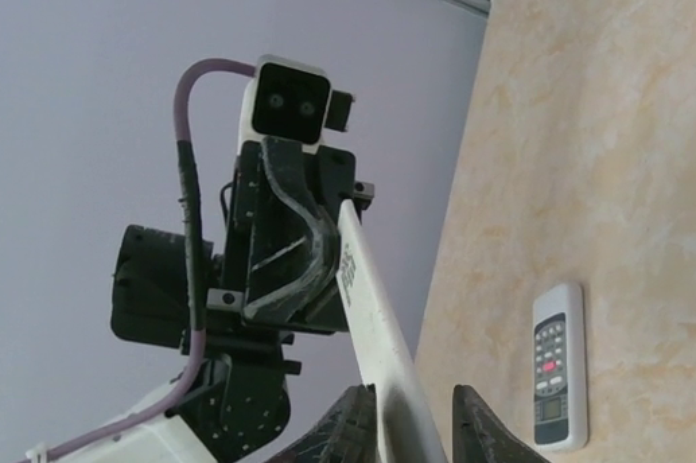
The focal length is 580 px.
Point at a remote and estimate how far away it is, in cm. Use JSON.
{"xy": [559, 306], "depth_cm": 47.1}
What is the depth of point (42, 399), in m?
0.691
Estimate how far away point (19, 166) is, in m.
0.660
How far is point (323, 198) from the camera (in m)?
0.295
